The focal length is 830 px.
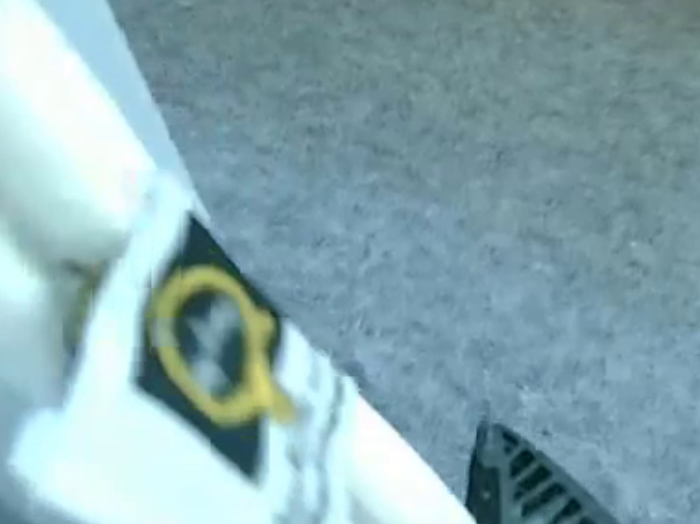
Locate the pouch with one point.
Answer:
[183, 464]

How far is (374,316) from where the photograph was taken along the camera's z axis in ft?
0.793

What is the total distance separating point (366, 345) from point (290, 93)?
11.0cm

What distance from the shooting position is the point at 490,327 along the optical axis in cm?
24.2

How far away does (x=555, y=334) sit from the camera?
0.792ft

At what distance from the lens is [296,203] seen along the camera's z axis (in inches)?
10.55

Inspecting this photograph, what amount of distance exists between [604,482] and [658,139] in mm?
139

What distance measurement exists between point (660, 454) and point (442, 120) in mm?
138

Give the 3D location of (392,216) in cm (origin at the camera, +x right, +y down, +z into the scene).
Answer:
(1.4, -1.5, 26.7)

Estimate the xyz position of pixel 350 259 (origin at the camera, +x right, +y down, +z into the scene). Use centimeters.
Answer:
(0.0, -0.1, 25.4)

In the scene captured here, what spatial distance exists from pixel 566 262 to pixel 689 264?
1.57 inches

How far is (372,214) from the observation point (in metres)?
0.266

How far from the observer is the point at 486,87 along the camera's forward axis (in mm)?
310

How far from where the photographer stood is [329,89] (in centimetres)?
30.4

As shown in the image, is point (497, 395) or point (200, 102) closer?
point (497, 395)

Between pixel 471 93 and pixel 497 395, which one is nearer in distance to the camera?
pixel 497 395

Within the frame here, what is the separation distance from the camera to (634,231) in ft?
0.881
